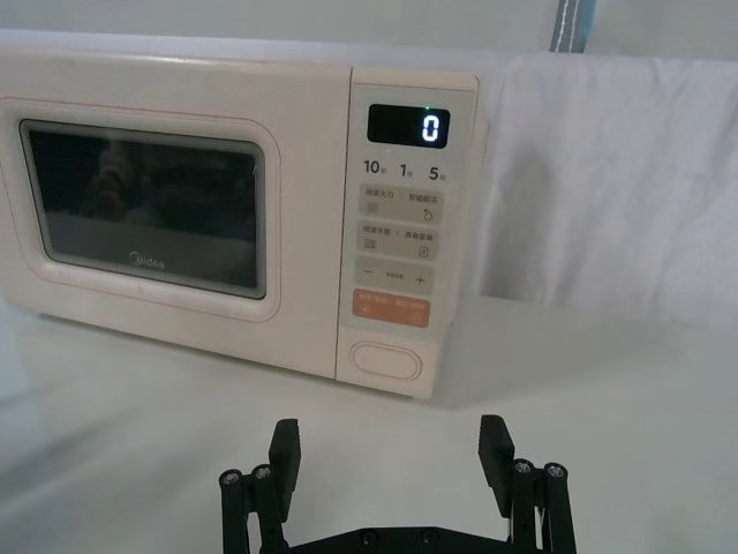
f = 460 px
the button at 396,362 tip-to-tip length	5.6 cm
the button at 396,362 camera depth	35.5 cm
